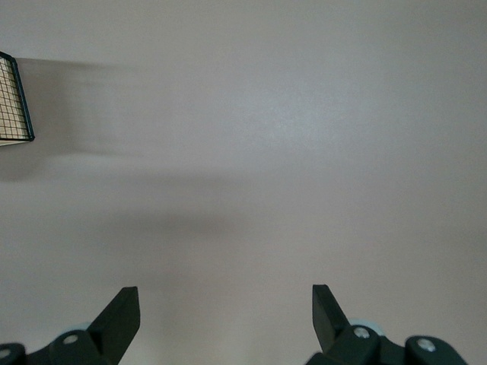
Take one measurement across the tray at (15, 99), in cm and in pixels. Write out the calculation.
Physical span ≈ 15.4 cm
Edge pixels: (17, 63), (17, 143)
Span in pixels = 143 - 63 = 80 px
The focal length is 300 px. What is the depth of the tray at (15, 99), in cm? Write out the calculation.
Distance from the camera = focal length * physical span / span in pixels = 300 * 15.4 / 80 = 57.8 cm
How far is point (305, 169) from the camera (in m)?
0.574
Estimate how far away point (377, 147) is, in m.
0.567
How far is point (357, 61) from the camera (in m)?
0.546
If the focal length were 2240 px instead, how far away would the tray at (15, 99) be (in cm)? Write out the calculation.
Distance from the camera = focal length * physical span / span in pixels = 2240 * 15.4 / 80 = 431.2 cm
